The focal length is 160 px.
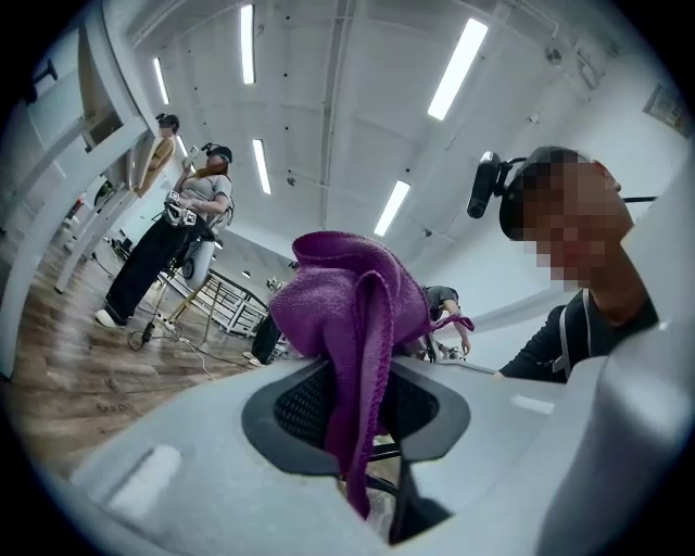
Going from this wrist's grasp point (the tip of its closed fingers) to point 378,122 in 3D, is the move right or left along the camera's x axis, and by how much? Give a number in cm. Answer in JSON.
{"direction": "right", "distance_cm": 40.4}

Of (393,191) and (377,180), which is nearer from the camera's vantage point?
(393,191)

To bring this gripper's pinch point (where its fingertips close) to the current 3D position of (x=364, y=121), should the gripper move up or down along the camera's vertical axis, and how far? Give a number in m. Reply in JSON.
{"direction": "up", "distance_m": 2.332}

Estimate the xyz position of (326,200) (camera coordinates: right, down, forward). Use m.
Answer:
(-0.528, -1.635, 3.464)

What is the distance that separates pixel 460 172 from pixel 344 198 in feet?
7.252

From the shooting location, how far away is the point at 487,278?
174.2 centimetres

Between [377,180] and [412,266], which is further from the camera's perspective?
[412,266]

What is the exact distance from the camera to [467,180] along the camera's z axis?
1.996 meters

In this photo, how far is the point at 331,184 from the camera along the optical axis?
3.117m

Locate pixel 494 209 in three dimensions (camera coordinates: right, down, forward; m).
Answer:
(2.248, -1.008, 1.974)

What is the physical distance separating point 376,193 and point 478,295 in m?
2.423

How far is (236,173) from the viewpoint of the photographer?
3548 mm

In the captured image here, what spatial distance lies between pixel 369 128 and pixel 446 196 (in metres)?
1.620

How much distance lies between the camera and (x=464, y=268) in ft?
7.519

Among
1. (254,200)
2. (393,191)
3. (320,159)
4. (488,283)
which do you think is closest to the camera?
(488,283)

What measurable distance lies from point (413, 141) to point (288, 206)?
126.57 inches

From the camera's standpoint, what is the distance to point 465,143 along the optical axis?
1.629 m

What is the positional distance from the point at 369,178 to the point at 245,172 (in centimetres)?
325.4

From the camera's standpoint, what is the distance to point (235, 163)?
3.304 metres

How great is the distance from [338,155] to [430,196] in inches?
69.25

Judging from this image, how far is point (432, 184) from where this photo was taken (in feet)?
7.579

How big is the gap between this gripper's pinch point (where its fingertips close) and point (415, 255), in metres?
3.788

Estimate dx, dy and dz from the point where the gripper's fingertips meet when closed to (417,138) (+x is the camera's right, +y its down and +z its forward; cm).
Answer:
(95.9, -199.7, 175.9)

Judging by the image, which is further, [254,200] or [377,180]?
[254,200]

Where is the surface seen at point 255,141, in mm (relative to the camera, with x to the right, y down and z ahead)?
(-1535, -2153, 2031)

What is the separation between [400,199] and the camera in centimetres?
225.8

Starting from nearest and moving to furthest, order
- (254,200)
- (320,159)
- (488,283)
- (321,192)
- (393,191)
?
(488,283) < (393,191) < (320,159) < (321,192) < (254,200)
